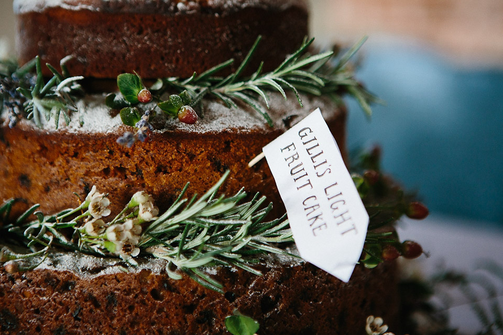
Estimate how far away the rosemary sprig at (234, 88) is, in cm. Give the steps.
Edges: (106, 96), (377, 96)
Real span ≈ 11.8 cm
Apparent span = 377 − 106 = 271 px
Focal length ≈ 880 px
Depth = focal length × real span / apparent span = 880 × 11.8 / 271 = 38.3 cm
